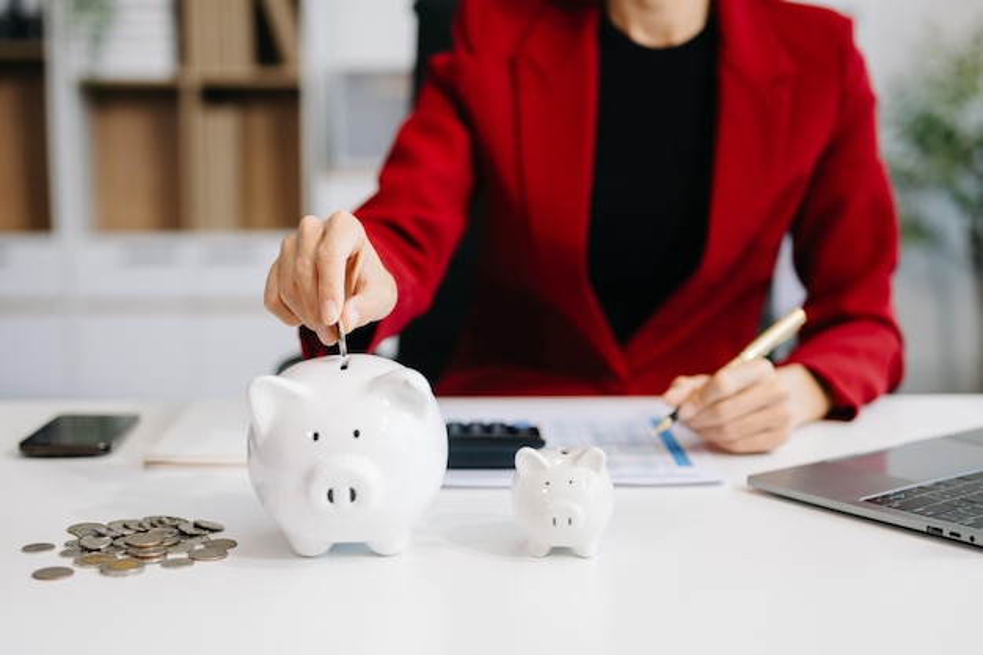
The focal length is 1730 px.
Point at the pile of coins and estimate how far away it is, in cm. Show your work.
Position in the image: (137, 545)
Opposite edges: (24, 552), (234, 541)
Span in the image = sqrt((234 - 24)^2 + (552 - 541)^2) = 210 px
Actual span ≈ 12.2 cm
Depth = focal length * actual span / span in the image = 1730 * 12.2 / 210 = 100.5 cm
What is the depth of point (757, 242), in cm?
157.5
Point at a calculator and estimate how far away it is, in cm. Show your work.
Position in the image: (489, 443)
Opposite edges: (448, 448), (542, 437)
Span in the image = sqrt((542 - 448)^2 + (448 - 437)^2) = 95 px
Actual span ≈ 6.4 cm
Depth = focal length * actual span / span in the image = 1730 * 6.4 / 95 = 116.5 cm
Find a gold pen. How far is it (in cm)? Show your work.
Position in the image: (754, 351)
Opposite edges: (652, 431), (803, 311)
Span in the image = sqrt((803 - 652)^2 + (431 - 311)^2) = 193 px
Actual span ≈ 14.0 cm
Depth = focal length * actual span / span in the image = 1730 * 14.0 / 193 = 125.5 cm
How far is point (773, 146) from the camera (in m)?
1.535
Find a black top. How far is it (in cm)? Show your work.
Position in the image: (650, 171)
Opposite edges: (628, 338), (663, 49)
Span in the image = sqrt((663 - 628)^2 + (338 - 49)^2) = 291 px
Actual span ≈ 27.3 cm
Depth = focal length * actual span / span in the image = 1730 * 27.3 / 291 = 162.3 cm
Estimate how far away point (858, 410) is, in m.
1.333
